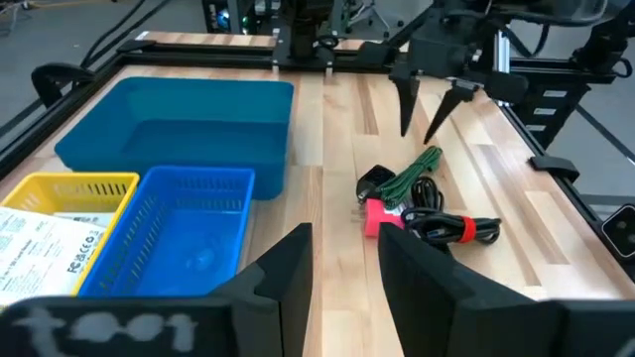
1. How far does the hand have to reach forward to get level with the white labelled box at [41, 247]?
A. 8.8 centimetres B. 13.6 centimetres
B
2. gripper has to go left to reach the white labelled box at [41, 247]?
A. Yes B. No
A
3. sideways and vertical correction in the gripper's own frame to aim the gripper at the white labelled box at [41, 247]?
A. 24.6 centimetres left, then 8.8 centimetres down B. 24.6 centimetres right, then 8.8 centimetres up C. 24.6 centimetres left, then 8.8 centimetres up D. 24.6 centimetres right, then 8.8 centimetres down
A
